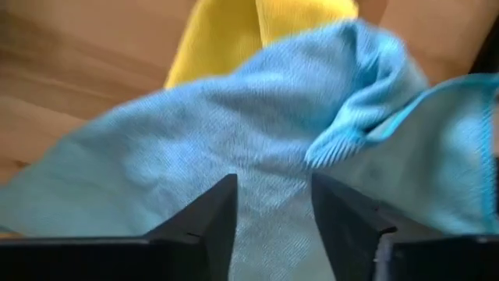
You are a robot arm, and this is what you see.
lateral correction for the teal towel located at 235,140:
2.1 cm left
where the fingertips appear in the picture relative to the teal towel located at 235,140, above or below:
below
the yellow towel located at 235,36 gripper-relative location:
2.4 cm left; 6.1 cm up; 8.4 cm forward
